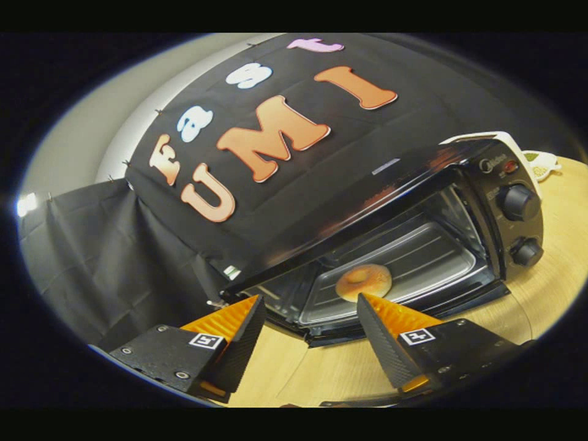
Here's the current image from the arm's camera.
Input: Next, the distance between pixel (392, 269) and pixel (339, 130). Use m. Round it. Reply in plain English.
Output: Measured in 3D, the distance from pixel (392, 269) to pixel (339, 130) is 0.51 m.
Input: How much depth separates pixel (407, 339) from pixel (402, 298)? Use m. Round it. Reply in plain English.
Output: Pixel (402, 298) is farther from the camera than pixel (407, 339) by 0.11 m.
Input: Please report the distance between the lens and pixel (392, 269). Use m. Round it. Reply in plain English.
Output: Pixel (392, 269) appears at a camera distance of 0.22 m.
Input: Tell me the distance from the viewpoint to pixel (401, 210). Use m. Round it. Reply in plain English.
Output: From the lens, pixel (401, 210) is about 0.12 m away.
